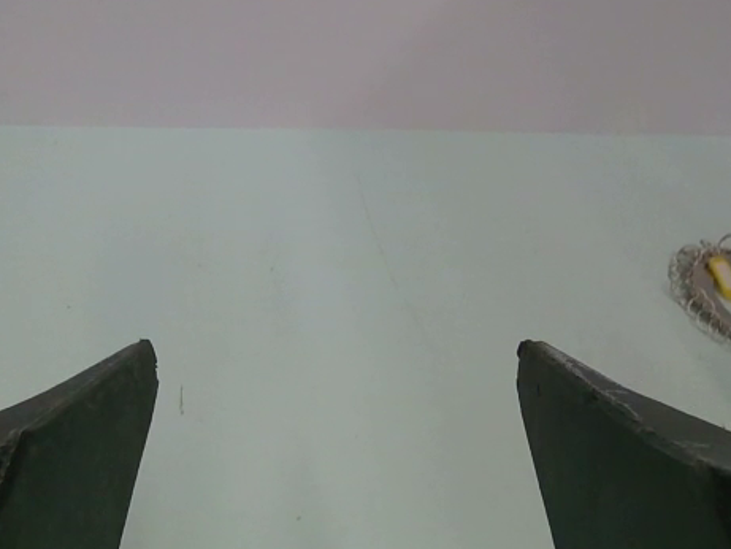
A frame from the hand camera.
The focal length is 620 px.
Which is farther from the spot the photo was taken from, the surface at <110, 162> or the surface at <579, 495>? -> surface at <110, 162>
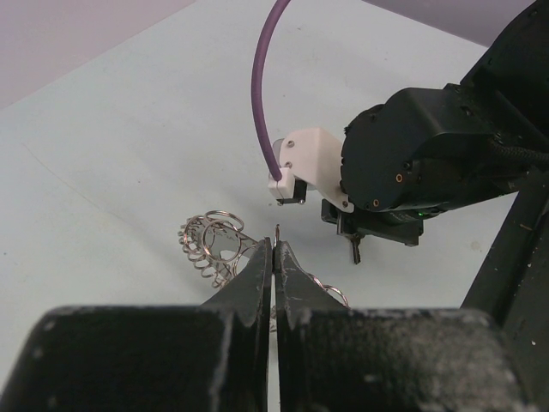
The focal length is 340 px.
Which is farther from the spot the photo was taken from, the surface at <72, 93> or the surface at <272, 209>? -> surface at <72, 93>
